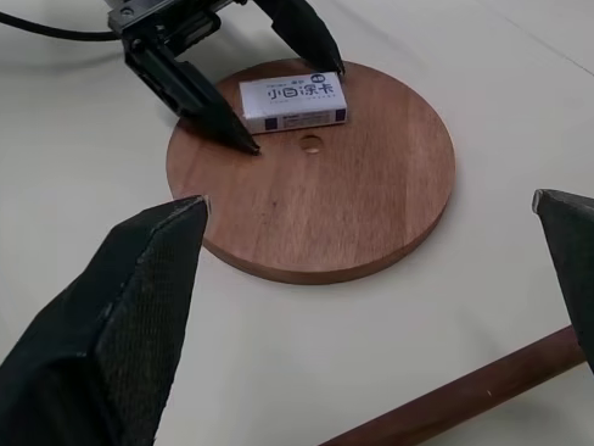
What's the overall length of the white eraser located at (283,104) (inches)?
2.0 inches
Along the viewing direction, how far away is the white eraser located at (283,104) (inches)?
9.4 inches
